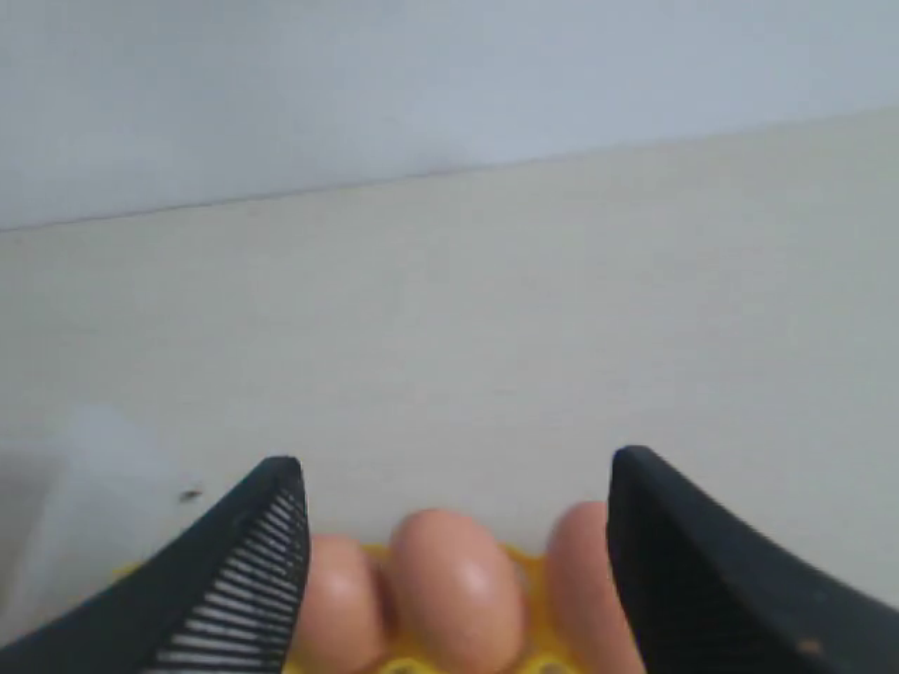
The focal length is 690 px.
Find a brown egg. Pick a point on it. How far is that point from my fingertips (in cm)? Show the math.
Where the fingertips would meet: pixel (456, 504), depth ≈ 12.0 cm
Brown egg: pixel (454, 579), depth ≈ 21.5 cm
Forward = object depth - fingertip depth = 21.5 - 12.0 = 9.5 cm
Right of the fingertips ≈ 0.1 cm
Down from the fingertips ≈ 5.0 cm
Total distance = √(forward² + right² + down²) = √(9.5² + 0.1² + 5.0²) = 10.7 cm
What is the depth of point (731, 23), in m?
0.347
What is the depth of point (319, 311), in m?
0.388
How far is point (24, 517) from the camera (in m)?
0.341
